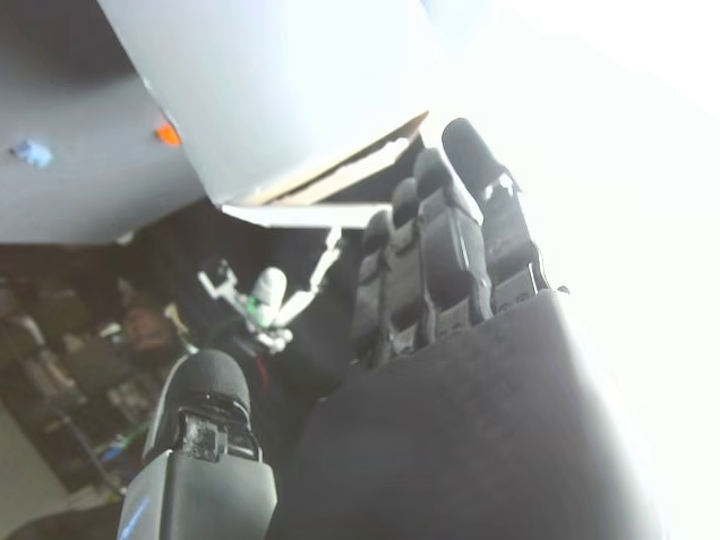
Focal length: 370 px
Seen from the camera, the spot at pixel (x=328, y=44) lies at a depth of 19.0 cm.
The distance of the spot at pixel (x=349, y=135) from the spot at pixel (x=260, y=84) is about 4.8 cm.
From the lens, the spot at pixel (x=260, y=84) is about 18.9 cm away.
